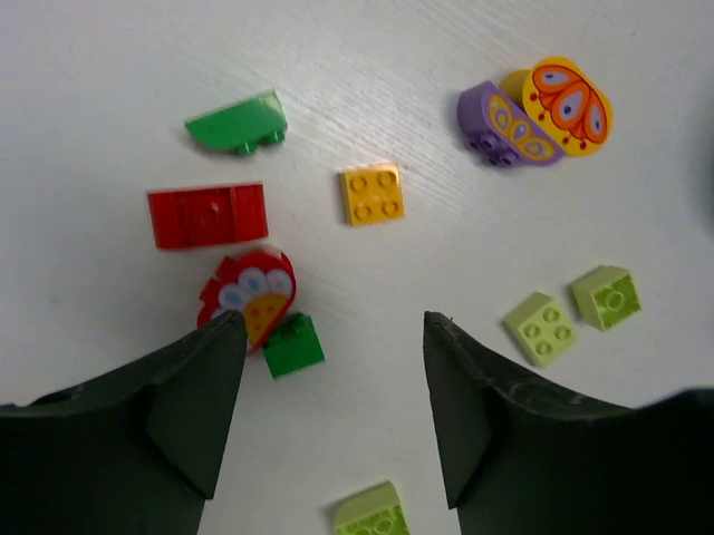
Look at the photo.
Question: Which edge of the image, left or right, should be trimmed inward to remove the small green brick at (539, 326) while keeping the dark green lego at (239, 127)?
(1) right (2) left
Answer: 1

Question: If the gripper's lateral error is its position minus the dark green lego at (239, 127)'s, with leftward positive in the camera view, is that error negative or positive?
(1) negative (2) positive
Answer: 1

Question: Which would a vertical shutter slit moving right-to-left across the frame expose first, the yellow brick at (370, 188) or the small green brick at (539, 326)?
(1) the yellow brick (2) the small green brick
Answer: 2

